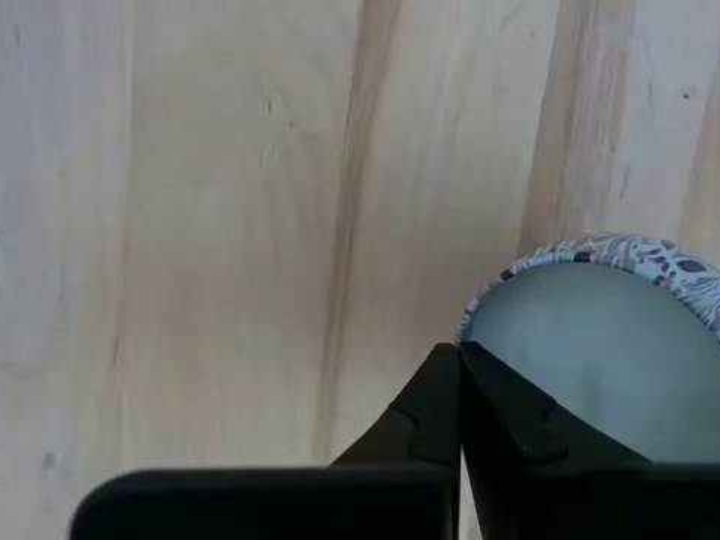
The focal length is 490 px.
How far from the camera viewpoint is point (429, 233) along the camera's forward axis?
0.123 metres

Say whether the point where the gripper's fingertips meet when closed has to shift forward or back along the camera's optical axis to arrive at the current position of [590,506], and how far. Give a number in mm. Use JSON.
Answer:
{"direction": "back", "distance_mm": 66}

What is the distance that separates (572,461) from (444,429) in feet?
0.057

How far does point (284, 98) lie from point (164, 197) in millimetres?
36

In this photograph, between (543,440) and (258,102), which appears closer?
(543,440)

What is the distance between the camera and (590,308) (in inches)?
4.16

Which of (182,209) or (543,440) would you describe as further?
(182,209)

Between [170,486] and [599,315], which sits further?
[599,315]

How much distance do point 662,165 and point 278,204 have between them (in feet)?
0.335

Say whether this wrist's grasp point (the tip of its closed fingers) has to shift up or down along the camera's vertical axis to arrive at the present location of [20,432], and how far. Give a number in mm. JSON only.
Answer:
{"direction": "down", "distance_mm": 19}

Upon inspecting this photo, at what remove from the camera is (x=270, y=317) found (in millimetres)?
123

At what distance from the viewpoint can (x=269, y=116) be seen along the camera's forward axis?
0.114m

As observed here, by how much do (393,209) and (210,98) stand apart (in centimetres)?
4.9

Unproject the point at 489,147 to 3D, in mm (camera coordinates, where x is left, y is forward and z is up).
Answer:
(-33, 120, 31)

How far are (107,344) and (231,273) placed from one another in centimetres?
3.4

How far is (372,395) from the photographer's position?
12.9 cm

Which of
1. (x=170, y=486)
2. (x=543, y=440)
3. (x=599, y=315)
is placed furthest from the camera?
(x=599, y=315)

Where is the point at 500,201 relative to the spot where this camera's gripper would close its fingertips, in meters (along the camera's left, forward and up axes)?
(-0.016, 0.015, 0.038)

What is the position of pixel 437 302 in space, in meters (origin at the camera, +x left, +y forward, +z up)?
(-0.020, 0.126, -0.008)

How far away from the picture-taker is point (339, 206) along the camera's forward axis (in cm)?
12.0

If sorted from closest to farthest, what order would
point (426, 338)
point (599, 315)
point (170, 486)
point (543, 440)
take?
1. point (170, 486)
2. point (543, 440)
3. point (599, 315)
4. point (426, 338)

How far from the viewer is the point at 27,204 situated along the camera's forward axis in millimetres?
114

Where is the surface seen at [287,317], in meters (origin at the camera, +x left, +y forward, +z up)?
(0.018, 0.124, -0.012)

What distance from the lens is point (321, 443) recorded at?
0.131 m

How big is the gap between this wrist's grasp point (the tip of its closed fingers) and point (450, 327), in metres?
0.021

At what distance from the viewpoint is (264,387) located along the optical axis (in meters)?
0.126
